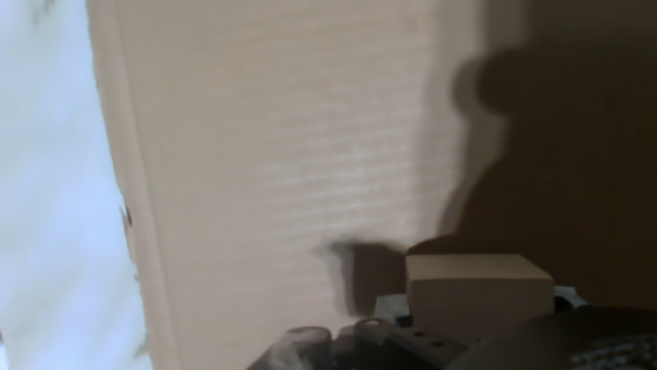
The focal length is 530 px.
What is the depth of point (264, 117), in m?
0.241
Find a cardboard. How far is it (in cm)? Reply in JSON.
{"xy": [475, 293], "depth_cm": 16.6}
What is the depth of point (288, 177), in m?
0.243
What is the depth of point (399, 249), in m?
0.244
